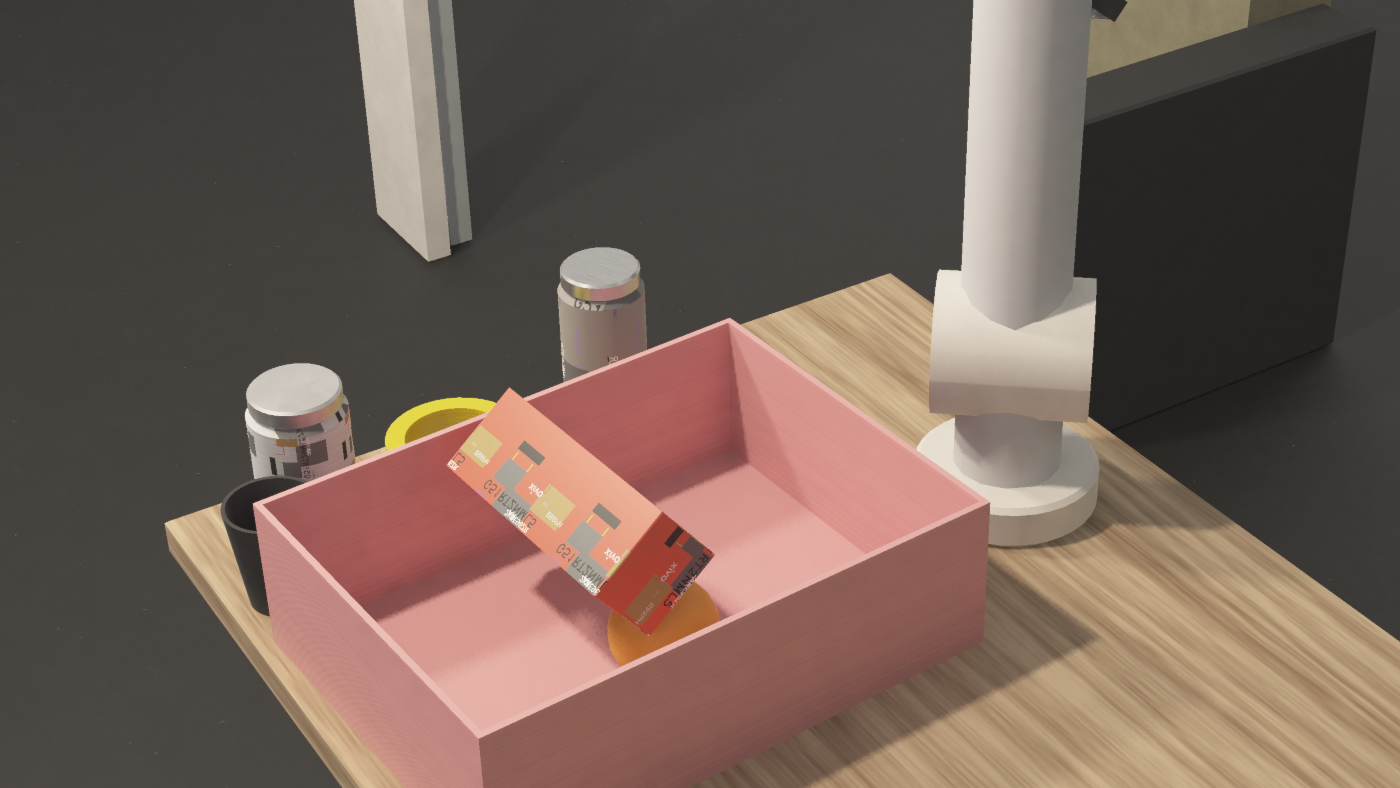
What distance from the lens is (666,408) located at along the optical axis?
1.840 meters

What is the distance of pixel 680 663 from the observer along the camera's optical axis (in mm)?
1524

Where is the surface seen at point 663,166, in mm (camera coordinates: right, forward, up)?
(-56, 3698, 346)

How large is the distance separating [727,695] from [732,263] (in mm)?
1921

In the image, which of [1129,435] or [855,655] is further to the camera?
[1129,435]

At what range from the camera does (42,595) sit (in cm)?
283.9

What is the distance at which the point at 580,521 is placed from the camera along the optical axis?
1598mm

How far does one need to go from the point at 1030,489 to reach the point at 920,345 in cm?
26.8

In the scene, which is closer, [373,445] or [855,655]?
[855,655]

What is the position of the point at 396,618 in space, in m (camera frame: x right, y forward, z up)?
(-0.216, 1.734, -0.160)

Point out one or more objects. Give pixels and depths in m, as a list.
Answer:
- jar (600, 310): 1.863 m

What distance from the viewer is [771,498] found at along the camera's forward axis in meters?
1.846

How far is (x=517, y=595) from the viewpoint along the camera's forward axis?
175.3 cm

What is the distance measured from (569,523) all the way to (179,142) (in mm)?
2369

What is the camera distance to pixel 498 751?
146.2 centimetres

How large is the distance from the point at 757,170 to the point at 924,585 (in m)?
2.100

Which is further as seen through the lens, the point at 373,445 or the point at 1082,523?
the point at 373,445

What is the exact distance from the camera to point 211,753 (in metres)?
2.599
